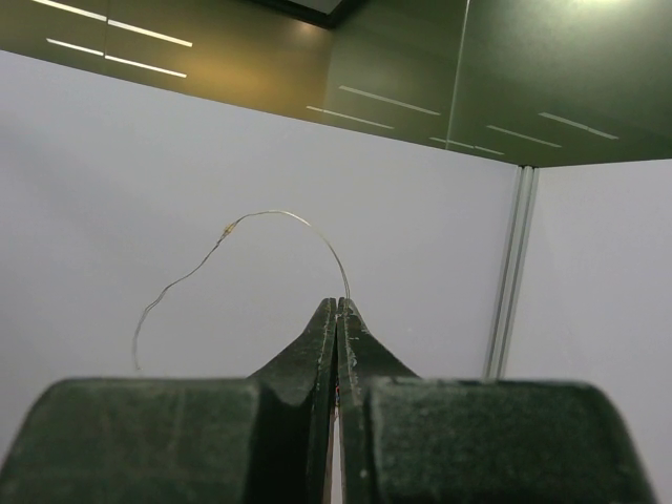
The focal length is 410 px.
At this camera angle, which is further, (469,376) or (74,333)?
(469,376)

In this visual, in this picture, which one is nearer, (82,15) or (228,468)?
(228,468)

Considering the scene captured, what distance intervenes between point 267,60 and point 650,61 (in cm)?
180.5

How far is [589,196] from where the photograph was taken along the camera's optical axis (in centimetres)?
73.0

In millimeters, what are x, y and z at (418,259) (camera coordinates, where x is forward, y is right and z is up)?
(793, 150, -6)

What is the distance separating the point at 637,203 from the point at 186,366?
773 mm

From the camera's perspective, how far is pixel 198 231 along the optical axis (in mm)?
648

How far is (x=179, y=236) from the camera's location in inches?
25.13

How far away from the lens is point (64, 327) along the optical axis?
596 millimetres

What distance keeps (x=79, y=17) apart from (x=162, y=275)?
187.1 cm

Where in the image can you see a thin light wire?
[267, 212]

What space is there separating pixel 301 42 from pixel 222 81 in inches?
18.63

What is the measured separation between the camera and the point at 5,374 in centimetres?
57.6

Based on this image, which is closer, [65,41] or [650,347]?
[650,347]

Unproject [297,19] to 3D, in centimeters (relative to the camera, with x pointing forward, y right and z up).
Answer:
(213.8, -22.3, 124.2)

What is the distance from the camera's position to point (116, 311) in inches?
24.29

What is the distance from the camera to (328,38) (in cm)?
219.9

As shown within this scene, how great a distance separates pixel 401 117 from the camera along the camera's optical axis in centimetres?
168.7
